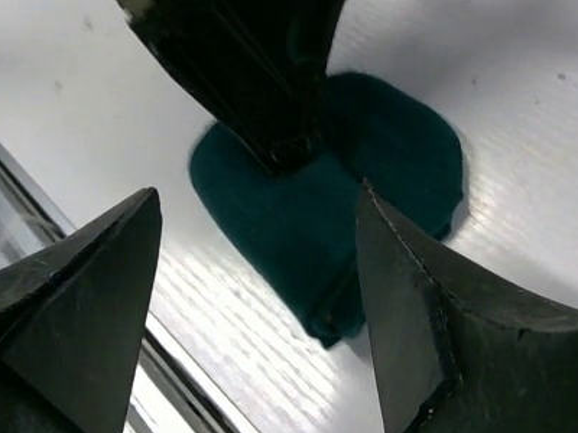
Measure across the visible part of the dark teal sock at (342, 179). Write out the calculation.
True size ≈ 8.9 cm
Edges: (248, 259), (429, 108)
Apparent size = √((429 − 248)² + (259 − 108)²) = 236 px
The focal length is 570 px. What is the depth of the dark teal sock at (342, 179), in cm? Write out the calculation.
Distance = focal length × true size / apparent size = 570 × 8.9 / 236 = 21.5 cm
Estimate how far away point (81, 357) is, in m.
0.09
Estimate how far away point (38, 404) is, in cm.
7.6
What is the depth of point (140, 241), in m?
0.13
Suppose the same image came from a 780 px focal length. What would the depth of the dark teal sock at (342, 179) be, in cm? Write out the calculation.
Distance = focal length × true size / apparent size = 780 × 8.9 / 236 = 29.4 cm
